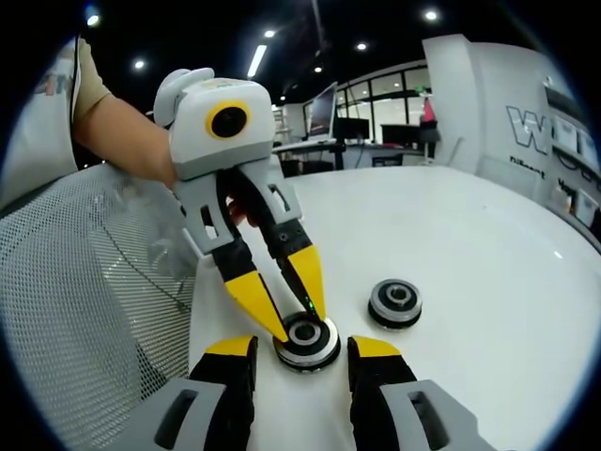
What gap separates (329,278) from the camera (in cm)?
18.7

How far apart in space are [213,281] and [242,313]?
0.204 feet

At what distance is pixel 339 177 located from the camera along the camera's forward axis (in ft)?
1.944

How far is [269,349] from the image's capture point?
12.3 centimetres

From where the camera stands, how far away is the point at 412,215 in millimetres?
303

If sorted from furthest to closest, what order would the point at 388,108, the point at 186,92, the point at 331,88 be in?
the point at 388,108 > the point at 331,88 > the point at 186,92

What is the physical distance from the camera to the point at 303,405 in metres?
0.085

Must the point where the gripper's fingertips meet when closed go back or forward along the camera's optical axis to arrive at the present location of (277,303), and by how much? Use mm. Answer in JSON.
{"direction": "forward", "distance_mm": 39}

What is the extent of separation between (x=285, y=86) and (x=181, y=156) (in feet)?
3.291

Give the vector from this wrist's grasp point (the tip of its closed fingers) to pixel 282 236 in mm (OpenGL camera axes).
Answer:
(-17, 63, -1)

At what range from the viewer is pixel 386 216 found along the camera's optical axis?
0.304m

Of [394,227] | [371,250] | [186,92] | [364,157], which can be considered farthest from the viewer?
[364,157]

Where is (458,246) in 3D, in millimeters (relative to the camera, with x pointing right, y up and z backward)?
(210, -12, -208)

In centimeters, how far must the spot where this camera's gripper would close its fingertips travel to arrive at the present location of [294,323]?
1.2

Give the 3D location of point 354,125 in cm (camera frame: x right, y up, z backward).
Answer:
(68.0, 149.0, -226.6)

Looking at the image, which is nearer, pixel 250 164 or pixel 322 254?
pixel 250 164

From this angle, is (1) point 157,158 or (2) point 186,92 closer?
(2) point 186,92

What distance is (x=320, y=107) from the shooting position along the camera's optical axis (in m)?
0.750

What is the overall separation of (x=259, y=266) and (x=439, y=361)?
0.638ft

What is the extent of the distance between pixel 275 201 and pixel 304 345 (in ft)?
0.314

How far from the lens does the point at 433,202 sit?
1.181 feet

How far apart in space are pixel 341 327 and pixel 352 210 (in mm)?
235

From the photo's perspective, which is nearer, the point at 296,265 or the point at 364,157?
the point at 296,265

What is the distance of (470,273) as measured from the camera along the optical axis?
0.526ft

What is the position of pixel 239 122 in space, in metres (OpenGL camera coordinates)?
(-0.040, 0.073, -0.107)

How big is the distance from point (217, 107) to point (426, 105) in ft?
8.529

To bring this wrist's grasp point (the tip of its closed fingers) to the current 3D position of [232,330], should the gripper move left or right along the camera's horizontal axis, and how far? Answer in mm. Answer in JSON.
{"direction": "left", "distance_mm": 60}
